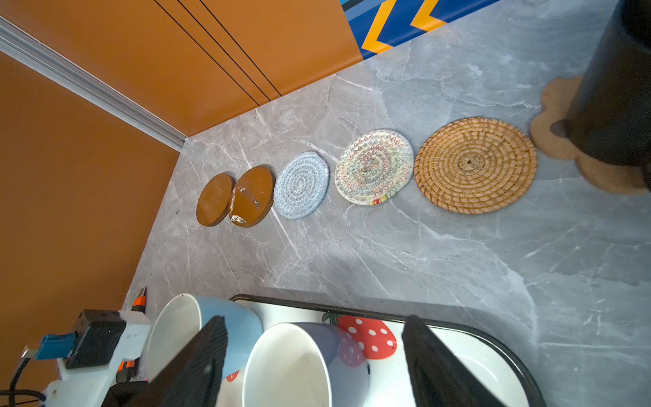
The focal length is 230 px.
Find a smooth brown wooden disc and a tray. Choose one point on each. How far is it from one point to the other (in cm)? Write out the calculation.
Smooth brown wooden disc: pixel (213, 201), depth: about 46.6 cm
Tray: pixel (489, 359), depth: about 17.7 cm
Offset across the image: about 36.2 cm
Depth offset = 46.6 - 17.7 = 28.9 cm
Distance = sqrt(offset across the image^2 + depth offset^2) = sqrt(36.2^2 + 28.9^2) = 46.3 cm
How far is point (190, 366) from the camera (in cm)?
6.8
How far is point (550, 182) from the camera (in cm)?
20.5
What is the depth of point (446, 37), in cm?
32.6
